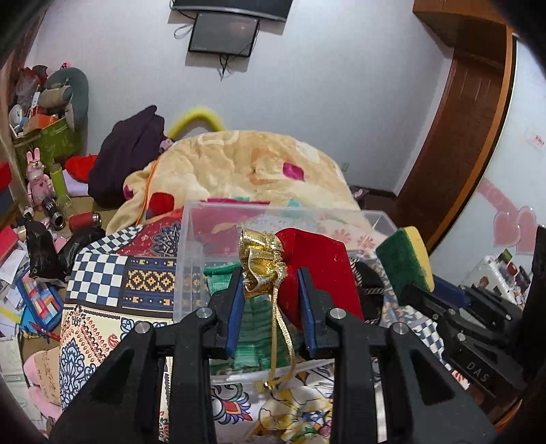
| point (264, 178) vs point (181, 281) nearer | point (181, 281) |
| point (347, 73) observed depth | 1245 millimeters |
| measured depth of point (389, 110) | 1512 millimeters |
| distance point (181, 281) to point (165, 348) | 73 millimeters |
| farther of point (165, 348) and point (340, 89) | point (340, 89) |
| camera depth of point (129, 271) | 197 millimeters |
